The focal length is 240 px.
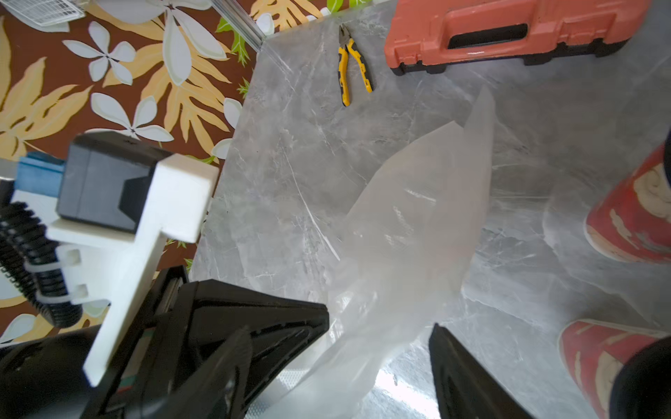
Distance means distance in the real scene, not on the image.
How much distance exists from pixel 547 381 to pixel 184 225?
0.34 metres

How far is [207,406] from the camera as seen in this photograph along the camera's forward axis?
7.4 centimetres

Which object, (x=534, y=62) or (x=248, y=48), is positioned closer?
(x=534, y=62)

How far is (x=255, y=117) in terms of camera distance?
0.59m

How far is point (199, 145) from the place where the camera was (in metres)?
0.61

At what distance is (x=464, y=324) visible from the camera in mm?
276

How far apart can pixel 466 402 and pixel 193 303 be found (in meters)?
0.13

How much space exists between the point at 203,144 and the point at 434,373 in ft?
2.27

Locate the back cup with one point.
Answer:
(632, 217)

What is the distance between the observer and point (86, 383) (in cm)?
10.3

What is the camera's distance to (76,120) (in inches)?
16.82

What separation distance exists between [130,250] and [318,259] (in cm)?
31.9

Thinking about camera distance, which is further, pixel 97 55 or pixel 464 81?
pixel 97 55

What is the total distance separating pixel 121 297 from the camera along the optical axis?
92mm

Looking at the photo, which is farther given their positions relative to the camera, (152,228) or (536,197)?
(536,197)

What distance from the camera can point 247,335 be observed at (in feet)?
0.33

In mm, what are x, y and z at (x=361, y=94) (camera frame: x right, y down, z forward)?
(50, -196, 430)

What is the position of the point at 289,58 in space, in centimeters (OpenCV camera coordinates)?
(-10.9, -34.1, 56.9)
